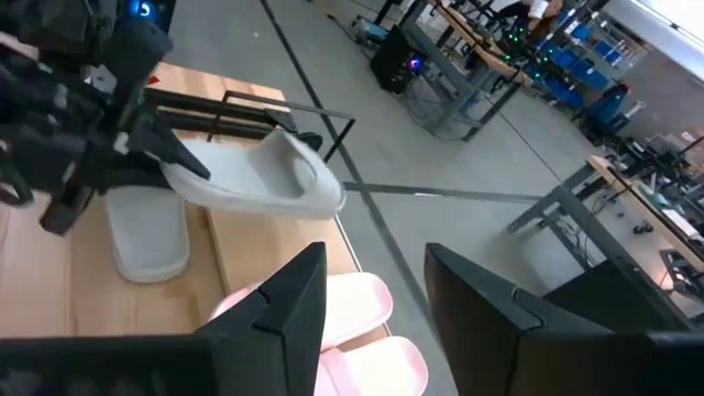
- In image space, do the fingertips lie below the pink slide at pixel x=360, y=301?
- No.
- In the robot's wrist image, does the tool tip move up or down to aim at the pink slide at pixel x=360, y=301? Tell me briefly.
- Needs to go down.
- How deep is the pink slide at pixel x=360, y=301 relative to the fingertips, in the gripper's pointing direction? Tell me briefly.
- Looks like 28.2 centimetres.
